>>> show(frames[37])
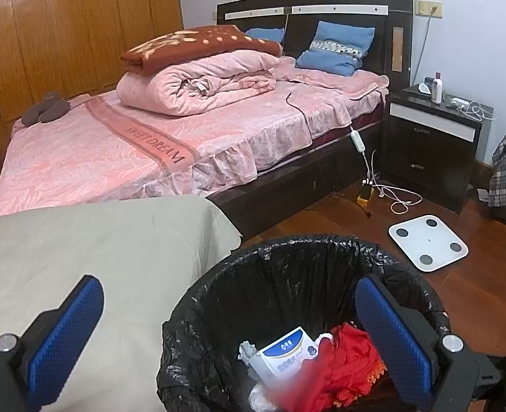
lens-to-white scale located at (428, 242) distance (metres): 1.125
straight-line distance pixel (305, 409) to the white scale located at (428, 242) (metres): 1.034
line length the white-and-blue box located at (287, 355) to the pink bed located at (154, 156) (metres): 0.790
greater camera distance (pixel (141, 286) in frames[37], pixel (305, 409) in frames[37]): pixel (141, 286) in frames[37]
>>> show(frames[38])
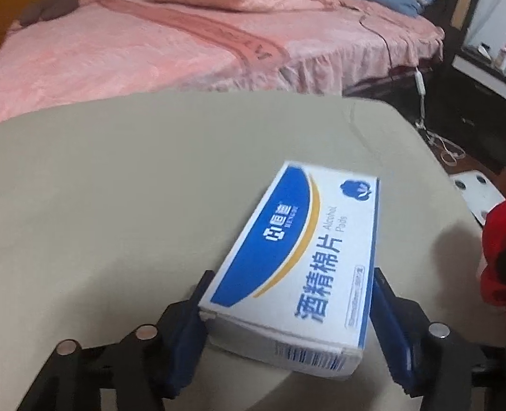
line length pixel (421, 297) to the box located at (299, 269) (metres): 0.095
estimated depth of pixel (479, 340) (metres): 0.120
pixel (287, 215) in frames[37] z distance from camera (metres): 1.359
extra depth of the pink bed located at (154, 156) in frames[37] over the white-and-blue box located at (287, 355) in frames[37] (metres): 0.590
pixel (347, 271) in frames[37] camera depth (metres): 0.441
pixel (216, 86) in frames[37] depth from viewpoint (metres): 1.281
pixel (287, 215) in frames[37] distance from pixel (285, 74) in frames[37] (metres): 0.859
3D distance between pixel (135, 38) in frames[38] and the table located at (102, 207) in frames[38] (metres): 0.617
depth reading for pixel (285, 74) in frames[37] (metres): 1.674
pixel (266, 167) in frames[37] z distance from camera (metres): 1.193
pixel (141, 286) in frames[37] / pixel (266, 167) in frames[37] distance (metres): 0.837
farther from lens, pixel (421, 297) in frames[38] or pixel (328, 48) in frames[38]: pixel (328, 48) in frames[38]
